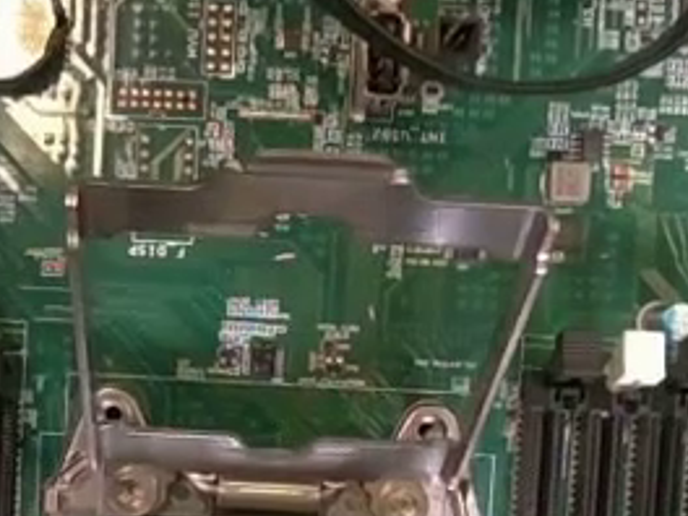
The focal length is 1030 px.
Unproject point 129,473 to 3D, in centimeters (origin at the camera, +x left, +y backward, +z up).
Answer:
(3.6, -16.6, -3.6)

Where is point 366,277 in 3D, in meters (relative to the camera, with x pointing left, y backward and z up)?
(-0.003, -0.183, -0.004)

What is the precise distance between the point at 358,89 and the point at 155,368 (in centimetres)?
5.9

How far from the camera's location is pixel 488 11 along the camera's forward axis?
7.47 inches

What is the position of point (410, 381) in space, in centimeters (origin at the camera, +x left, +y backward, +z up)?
(-1.1, -18.2, -2.2)

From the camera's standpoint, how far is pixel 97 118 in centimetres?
17.9

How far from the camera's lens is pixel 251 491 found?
17.1 cm

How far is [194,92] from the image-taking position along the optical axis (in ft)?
0.596

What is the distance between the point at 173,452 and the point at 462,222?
0.067 m

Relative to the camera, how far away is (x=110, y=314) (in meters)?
0.176

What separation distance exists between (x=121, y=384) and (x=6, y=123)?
49mm

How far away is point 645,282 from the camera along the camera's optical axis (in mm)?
190

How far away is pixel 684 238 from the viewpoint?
191mm

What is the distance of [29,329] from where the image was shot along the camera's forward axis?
174 millimetres

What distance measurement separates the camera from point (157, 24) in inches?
7.16

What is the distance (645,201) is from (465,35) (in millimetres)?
43

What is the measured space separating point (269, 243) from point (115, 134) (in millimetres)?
33
